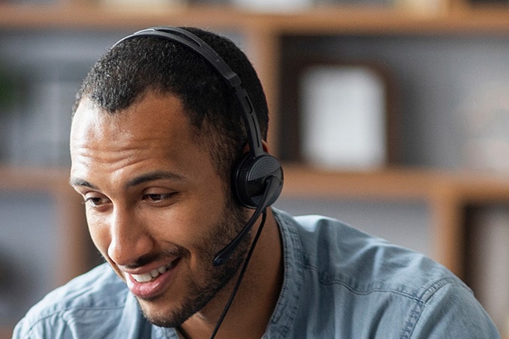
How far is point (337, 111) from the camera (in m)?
8.436
